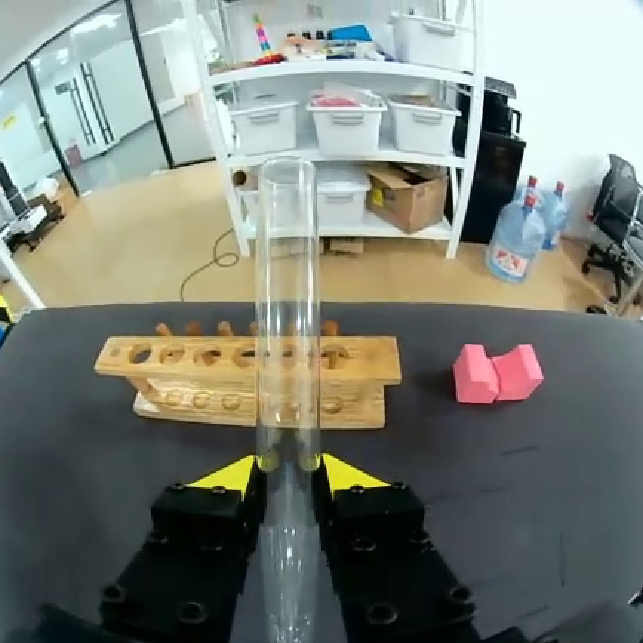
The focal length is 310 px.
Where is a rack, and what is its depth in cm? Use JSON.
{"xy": [289, 85], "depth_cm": 123.2}
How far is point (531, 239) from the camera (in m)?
1.156
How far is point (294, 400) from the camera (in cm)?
10.2
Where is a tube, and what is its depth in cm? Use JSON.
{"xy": [285, 251], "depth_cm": 10.3}
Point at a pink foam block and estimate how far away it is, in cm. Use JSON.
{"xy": [519, 369], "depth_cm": 24.3}
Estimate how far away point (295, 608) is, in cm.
8.3
